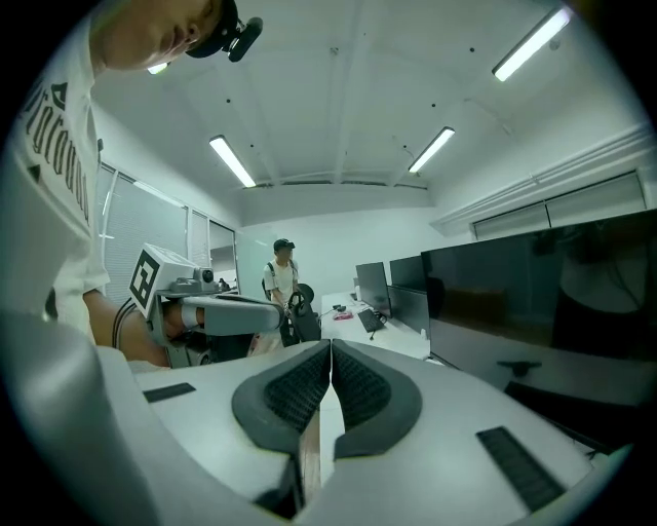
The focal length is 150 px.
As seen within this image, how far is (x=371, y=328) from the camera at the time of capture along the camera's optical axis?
3.307 ft

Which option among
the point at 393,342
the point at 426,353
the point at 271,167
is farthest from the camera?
the point at 271,167

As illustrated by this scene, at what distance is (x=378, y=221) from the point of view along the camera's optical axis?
12.005 feet

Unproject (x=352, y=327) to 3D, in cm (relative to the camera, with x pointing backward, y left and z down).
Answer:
(-112.9, -16.0, 49.4)

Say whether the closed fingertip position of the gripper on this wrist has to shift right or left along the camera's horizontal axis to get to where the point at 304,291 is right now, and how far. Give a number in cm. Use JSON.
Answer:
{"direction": "left", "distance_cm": 17.6}

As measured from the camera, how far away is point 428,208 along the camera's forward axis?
3.870 metres

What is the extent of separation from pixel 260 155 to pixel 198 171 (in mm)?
1130

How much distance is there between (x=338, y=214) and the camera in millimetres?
3613

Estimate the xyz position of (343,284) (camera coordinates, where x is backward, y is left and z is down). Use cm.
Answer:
(-339.3, -25.9, 47.0)

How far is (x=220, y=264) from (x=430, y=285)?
3.324 meters

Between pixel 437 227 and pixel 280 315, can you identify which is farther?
pixel 437 227

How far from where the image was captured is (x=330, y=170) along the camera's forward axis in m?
3.391

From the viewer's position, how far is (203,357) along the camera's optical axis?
138 mm

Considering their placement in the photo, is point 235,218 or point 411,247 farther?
point 411,247

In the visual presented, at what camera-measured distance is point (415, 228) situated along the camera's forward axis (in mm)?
3723

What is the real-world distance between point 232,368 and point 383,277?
0.961 meters

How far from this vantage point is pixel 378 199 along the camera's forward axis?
3766 millimetres

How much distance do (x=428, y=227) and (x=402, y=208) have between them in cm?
89.8

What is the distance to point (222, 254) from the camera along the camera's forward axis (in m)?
2.706

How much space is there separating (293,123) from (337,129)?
764 millimetres

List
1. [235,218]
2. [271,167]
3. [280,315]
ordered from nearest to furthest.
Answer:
[280,315] < [271,167] < [235,218]

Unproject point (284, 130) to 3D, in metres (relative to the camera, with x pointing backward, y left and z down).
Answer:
(-2.116, 0.804, -2.264)

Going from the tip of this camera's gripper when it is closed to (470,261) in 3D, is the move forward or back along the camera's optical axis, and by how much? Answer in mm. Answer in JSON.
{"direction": "forward", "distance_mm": 173}

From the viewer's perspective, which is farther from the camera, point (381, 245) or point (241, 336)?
point (381, 245)

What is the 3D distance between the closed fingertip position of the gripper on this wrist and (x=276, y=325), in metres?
0.069

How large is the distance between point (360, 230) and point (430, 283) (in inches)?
129.76

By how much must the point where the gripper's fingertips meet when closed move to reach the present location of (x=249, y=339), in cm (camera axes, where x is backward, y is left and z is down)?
(-6.4, 9.6, 4.4)
